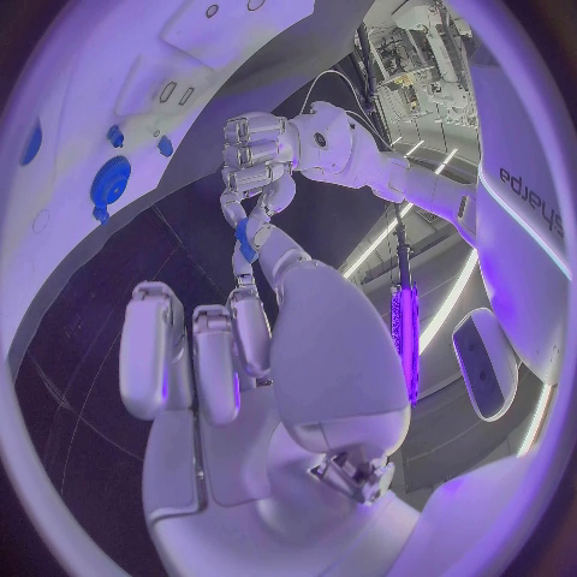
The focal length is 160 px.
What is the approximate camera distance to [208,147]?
0.342 meters

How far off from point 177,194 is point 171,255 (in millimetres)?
269

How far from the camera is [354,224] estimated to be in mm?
1276

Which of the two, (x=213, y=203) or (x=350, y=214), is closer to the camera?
(x=213, y=203)

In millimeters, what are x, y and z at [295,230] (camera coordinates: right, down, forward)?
(83, -336, 1131)

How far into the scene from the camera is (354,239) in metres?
1.334

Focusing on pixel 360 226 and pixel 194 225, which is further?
pixel 360 226

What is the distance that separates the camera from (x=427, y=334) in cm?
116.4

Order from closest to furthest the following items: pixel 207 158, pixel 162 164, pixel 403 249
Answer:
pixel 162 164 → pixel 207 158 → pixel 403 249

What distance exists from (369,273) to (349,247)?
2.251 meters

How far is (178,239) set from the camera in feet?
2.587

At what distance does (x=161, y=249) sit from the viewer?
2.243ft

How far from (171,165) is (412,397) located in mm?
886

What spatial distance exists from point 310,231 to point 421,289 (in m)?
2.415

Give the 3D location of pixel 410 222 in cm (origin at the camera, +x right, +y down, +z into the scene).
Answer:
(271.3, -112.6, 272.9)

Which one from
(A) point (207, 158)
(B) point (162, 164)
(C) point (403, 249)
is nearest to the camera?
(B) point (162, 164)

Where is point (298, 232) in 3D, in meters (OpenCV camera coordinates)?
(0.111, -0.327, 1.148)

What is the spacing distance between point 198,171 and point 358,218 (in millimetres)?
1264

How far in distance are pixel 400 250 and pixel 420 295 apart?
2.405m

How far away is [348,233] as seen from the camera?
4.238ft

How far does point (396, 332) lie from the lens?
1.770 feet

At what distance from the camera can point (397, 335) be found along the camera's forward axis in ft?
1.749

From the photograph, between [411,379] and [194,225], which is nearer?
[411,379]
